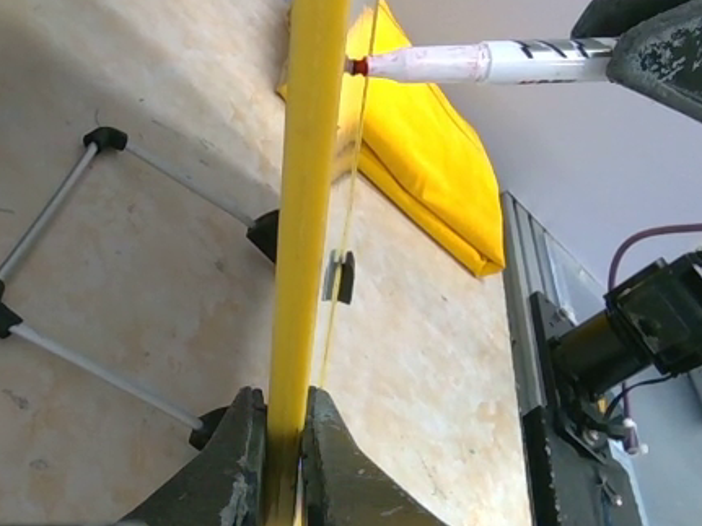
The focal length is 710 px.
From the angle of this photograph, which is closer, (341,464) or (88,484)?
(341,464)

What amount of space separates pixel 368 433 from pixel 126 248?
16.4 cm

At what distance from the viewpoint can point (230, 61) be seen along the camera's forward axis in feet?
1.805

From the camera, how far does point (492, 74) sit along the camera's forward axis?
0.170 metres

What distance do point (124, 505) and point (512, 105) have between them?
0.720 metres

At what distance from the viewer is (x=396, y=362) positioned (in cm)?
45.6

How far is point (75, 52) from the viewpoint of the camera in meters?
0.400

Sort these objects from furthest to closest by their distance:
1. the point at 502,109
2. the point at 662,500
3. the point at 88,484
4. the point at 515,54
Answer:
the point at 502,109
the point at 662,500
the point at 88,484
the point at 515,54

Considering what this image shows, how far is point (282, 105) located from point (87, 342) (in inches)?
13.22

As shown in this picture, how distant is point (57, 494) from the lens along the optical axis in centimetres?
22.7

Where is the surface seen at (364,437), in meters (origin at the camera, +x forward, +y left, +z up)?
(0.378, -0.006, -0.095)

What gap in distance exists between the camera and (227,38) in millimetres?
573

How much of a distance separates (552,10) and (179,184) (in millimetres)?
550

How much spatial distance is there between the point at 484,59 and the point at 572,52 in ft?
0.071

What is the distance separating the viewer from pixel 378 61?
0.542 ft

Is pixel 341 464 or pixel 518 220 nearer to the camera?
pixel 341 464

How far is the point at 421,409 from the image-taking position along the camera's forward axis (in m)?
0.443

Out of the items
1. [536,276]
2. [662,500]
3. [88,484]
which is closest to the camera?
[88,484]

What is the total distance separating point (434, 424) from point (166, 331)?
199mm

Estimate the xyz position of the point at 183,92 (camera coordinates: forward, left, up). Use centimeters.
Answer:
(46.6, 11.2, 11.3)

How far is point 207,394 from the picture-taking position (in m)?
0.311

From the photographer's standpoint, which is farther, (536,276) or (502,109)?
(502,109)

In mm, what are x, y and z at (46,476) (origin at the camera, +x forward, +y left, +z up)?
(228, 105, -73)
